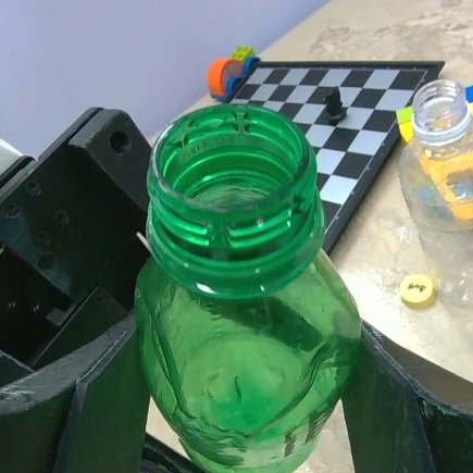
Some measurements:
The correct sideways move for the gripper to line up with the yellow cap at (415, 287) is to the right.
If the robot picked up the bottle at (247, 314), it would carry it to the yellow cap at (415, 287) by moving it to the right in the frame.
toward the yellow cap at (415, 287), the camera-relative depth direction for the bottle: farther
